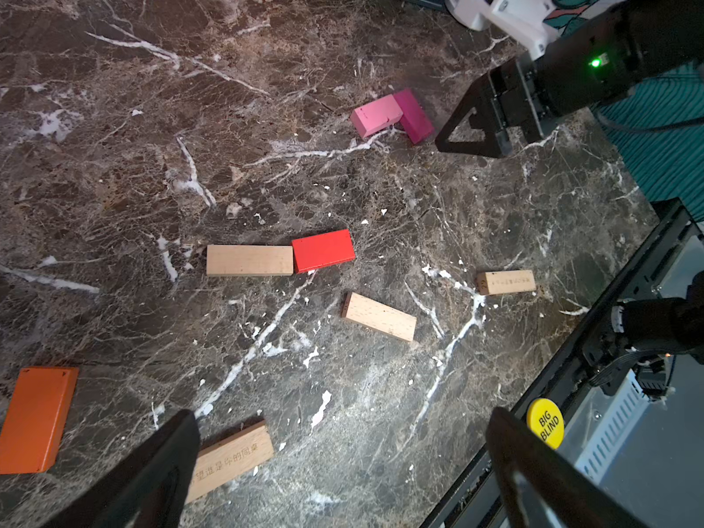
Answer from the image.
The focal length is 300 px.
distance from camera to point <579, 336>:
409mm
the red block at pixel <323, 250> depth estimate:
290mm
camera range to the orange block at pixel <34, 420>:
192mm
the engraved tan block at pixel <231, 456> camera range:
229mm
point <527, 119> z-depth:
251mm
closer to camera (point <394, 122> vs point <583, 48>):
Point <583, 48>
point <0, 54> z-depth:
235mm
